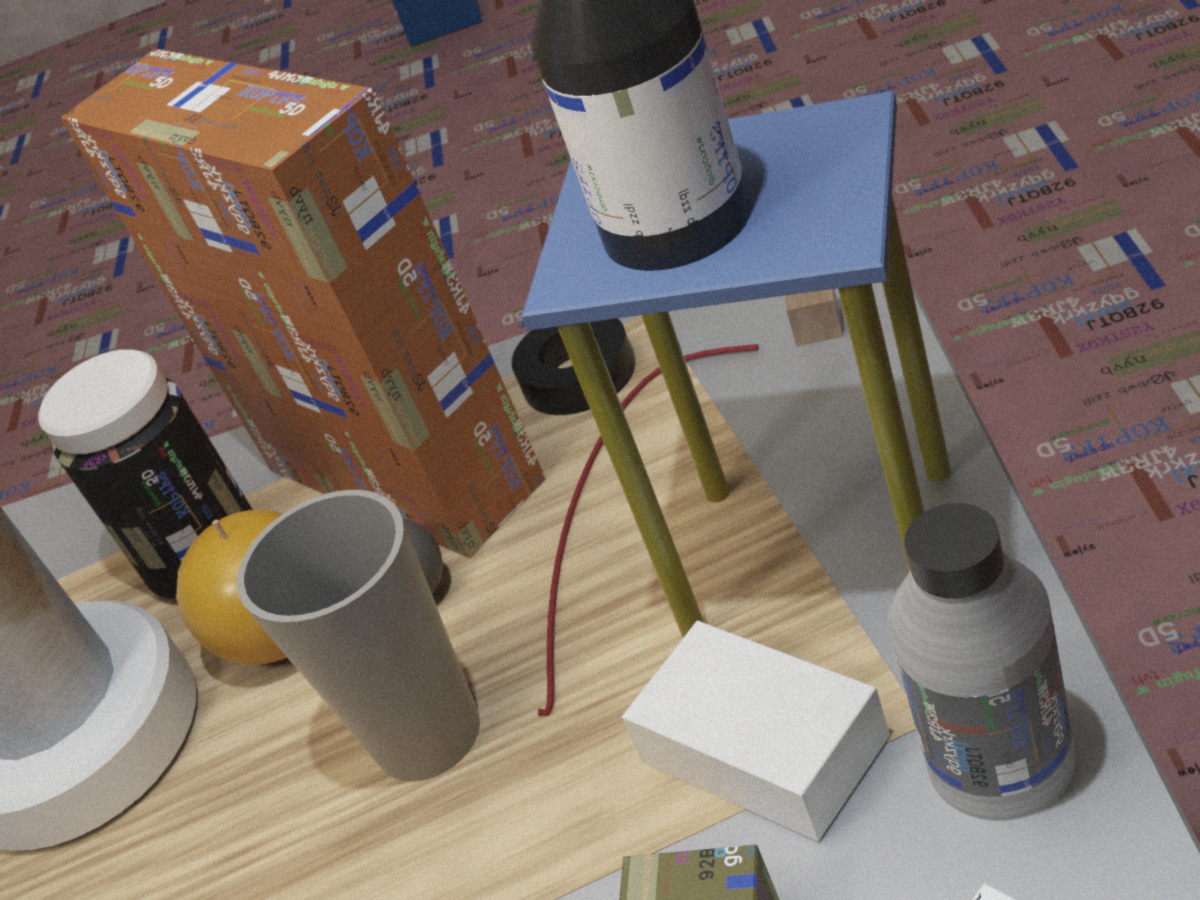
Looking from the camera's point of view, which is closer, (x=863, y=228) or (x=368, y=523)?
(x=863, y=228)

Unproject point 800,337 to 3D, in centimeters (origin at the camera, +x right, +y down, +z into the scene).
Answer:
(10.0, -5.6, 79.4)

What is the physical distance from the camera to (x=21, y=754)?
27.18 inches

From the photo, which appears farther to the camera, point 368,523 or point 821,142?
point 368,523

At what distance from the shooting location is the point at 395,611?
1.968 feet

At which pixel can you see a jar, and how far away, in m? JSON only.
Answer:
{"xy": [139, 460], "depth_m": 0.731}

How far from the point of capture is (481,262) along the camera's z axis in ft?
7.332

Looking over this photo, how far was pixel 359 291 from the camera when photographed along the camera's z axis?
66.1cm

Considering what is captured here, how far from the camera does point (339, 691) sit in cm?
61.7

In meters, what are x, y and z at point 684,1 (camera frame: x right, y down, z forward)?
(0.027, -0.141, 0.503)

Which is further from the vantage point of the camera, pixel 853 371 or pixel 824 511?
pixel 853 371

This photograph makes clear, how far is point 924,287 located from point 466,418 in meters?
1.271

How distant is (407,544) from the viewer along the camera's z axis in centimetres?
60.6

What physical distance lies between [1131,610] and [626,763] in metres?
0.960

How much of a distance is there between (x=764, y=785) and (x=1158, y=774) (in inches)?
5.46

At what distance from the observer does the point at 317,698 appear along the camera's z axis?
28.17 inches

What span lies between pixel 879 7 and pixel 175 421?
1.916 metres

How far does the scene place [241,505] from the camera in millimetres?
789
